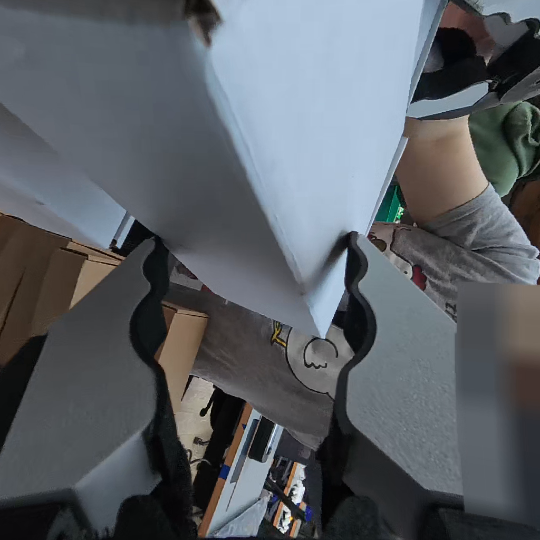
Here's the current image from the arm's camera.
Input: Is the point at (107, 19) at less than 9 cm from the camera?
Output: yes
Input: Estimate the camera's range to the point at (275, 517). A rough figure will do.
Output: The distance from the camera to the point at (275, 517) is 267 cm.
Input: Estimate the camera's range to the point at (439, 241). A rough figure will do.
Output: Relative to the camera, the point at (439, 241) sits at a depth of 66 cm.
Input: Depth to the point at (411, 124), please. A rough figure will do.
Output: The camera sees the point at (411, 124) at a depth of 54 cm.
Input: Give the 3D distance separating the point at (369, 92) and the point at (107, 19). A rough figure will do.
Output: A string stretched from the point at (369, 92) to the point at (107, 19) would measure 8 cm.
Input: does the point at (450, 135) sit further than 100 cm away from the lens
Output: no
